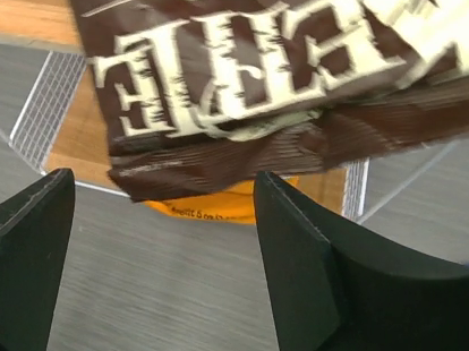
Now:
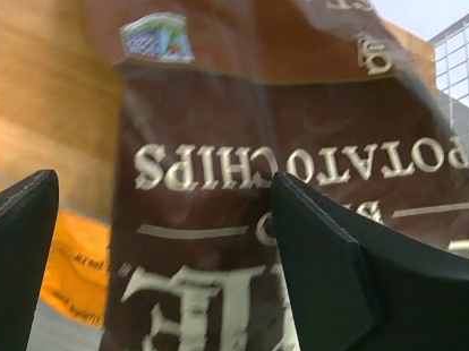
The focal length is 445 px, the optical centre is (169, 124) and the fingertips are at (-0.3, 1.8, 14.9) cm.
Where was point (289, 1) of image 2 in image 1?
out of view
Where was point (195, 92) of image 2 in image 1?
out of view
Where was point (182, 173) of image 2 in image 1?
out of view
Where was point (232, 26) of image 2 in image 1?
out of view
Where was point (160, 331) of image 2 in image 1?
[129, 105]
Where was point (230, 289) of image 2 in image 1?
[158, 40]
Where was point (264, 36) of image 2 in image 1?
out of view
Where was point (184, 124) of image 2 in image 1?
out of view
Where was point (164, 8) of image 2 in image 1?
out of view
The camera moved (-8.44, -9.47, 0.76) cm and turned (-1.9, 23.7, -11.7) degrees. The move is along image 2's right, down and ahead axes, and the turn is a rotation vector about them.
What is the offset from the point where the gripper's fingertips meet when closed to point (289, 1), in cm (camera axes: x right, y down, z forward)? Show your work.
In image 1: out of view, so can't triangulate
Depth by eye ≈ 18.1 cm
Right of the camera = (x - centre x) * depth / focal length = (289 - 169) * 18.1 / 445 = 4.9 cm
Down from the camera = (y - centre y) * depth / focal length = (1 - 124) * 18.1 / 445 = -5.0 cm
Offset = (right, down, depth) - fingertips = (4.9, -5.0, 18.1) - (-0.3, 1.8, 14.9) = (5.2, -6.8, 3.2) cm
Between the fingers? no
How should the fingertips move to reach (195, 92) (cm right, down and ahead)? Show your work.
In image 1: out of view, so can't triangulate
Depth by eye ≈ 14.7 cm
Right of the camera = (x - centre x) * depth / focal length = (195 - 169) * 14.7 / 445 = 0.9 cm
Down from the camera = (y - centre y) * depth / focal length = (92 - 124) * 14.7 / 445 = -1.1 cm
Offset = (right, down, depth) - fingertips = (0.9, -1.1, 14.7) - (-0.3, 1.8, 14.9) = (1.2, -2.9, -0.2) cm
Between the fingers? no
